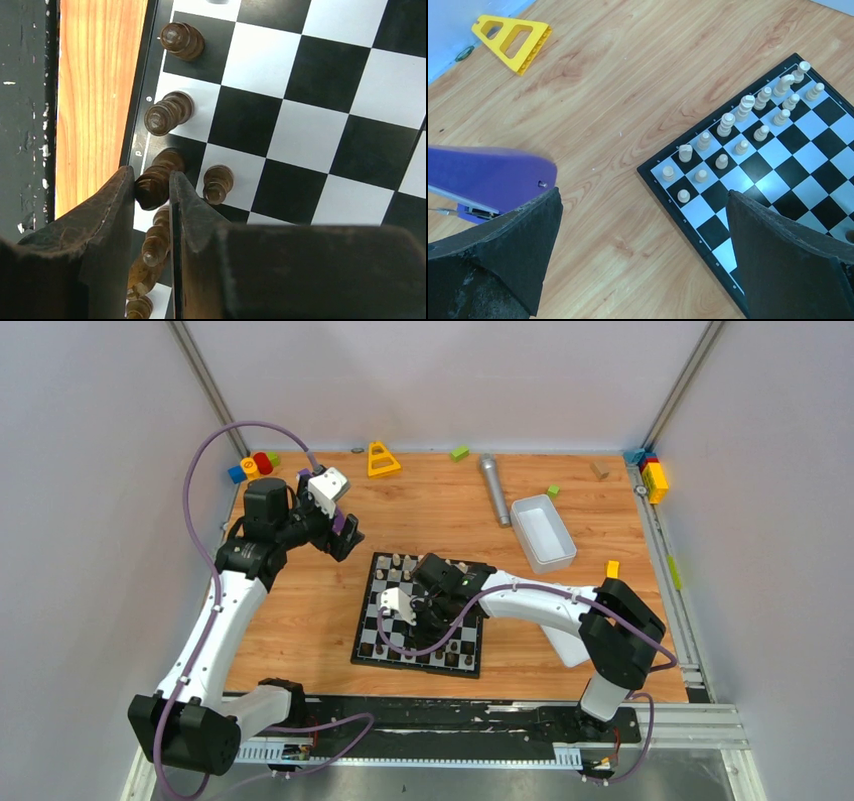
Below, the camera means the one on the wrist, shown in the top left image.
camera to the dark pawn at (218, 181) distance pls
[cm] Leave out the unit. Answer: 17.3
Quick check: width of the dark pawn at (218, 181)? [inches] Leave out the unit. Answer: 0.6
